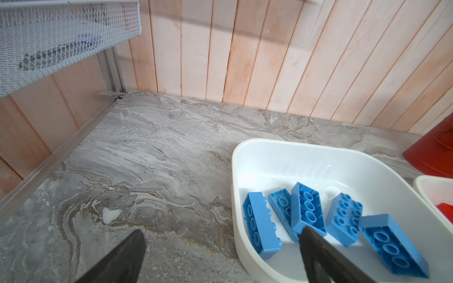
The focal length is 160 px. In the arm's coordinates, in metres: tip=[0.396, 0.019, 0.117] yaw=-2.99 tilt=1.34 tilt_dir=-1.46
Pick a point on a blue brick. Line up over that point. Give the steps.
Blue brick: pixel (403, 260)
Spot straight below the gripper: (208, 279)
Gap right in the image ≈ 0.214 m
Gap up in the image ≈ 0.016 m
Image right, in the arm's axes = (cos(yaw), sin(yaw)) = (cos(-2.99), sin(-2.99)) = (-0.989, -0.151)
Image up, in the arm's axes = (-sin(yaw), cos(yaw)) = (0.151, -0.989)
Move = gap right × image right + gap up × image up = 0.214 × (-0.989, -0.151) + 0.016 × (0.151, -0.989) = (-0.209, -0.048) m
New position = tip + move = (0.396, 0.019) + (-0.209, -0.048) = (0.187, -0.029) m
Distance to move = √((-0.209)² + (-0.048)²) = 0.214 m
Already lined up (within 0.02 m)? 0.214 ≥ 0.02, so no
